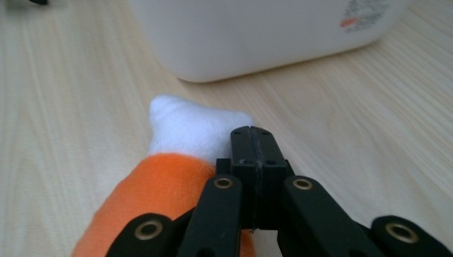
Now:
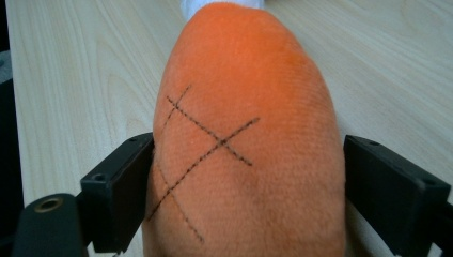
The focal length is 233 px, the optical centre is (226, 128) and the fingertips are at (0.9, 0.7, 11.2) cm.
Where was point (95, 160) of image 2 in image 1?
out of view
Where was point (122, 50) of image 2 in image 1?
[43, 129]
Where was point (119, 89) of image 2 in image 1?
[29, 181]
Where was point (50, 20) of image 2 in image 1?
out of view
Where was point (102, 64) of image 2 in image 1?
[17, 144]
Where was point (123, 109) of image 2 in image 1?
[28, 210]
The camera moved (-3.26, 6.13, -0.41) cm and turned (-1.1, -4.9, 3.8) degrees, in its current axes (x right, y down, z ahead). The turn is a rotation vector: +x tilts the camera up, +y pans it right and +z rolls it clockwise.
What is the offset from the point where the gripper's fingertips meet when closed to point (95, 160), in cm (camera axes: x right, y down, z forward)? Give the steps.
Same point in image 1: out of view, so can't triangulate
Depth by eye ≈ 13.0 cm
Right of the camera = (x − centre x) × depth ÷ focal length = (95 − 226) × 13.0 ÷ 233 = -7.3 cm
Down from the camera = (y − centre y) × depth ÷ focal length = (160 − 128) × 13.0 ÷ 233 = 1.8 cm
Offset = (right, down, depth) − fingertips = (-7.3, 1.8, 13.0) − (0.9, 0.7, 11.2) = (-8.2, 1.1, 1.8) cm
Between the fingers? no
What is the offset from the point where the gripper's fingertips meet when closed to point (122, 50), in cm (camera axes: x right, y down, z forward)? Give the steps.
Same point in image 1: (43, 129)
Lens distortion: small
With the camera's turn undone = (43, 129) rotated by (1.1, 4.9, -3.8) degrees = (74, 135)
Shift in y = 135 − 50 = 85 px
Pixels from centre = 135 − 128 = 7 px
Depth = (focal length × move down − pixels from centre × move ahead) ÷ shift = (233 × 6.13 − 7 × (-0.41)) ÷ 85 = (1428.29 − (-2.87)) ÷ 85 = 1431.16 ÷ 85 = 16.8 cm
Right of the camera = (x − centre x) × depth ÷ focal length = (122 − 226) × 16.8 ÷ 233 = -7.5 cm
Down from the camera = (y − centre y) × depth ÷ focal length = (50 − 128) × 16.8 ÷ 233 = -5.6 cm
Offset = (right, down, depth) − fingertips = (-7.5, -5.6, 16.8) − (0.9, 0.7, 11.2) = (-8.4, -6.3, 5.6) cm
Between the fingers? no
